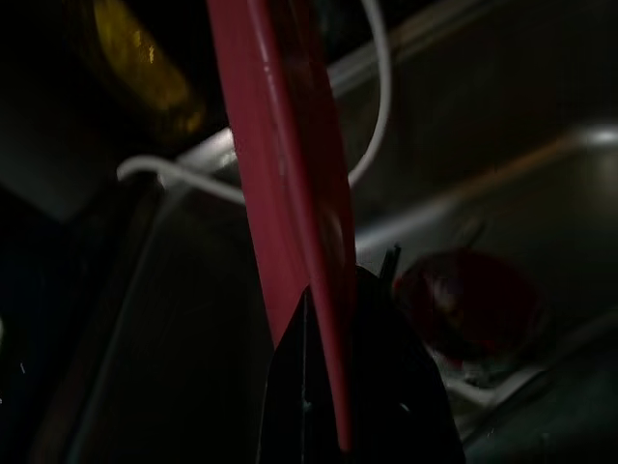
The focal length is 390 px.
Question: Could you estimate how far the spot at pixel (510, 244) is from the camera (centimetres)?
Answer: The spot at pixel (510, 244) sits about 39.7 cm away.

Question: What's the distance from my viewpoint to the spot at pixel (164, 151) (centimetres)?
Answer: The camera is 44.4 cm from the spot at pixel (164, 151).

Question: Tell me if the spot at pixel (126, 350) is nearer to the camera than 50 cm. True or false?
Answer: true

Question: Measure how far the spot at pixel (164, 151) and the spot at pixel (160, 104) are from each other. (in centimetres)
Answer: I get 5.1 cm.

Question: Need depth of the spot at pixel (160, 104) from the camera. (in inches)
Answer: 17.0 in.

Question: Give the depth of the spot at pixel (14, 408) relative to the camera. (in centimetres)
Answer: Depth: 25.5 cm.

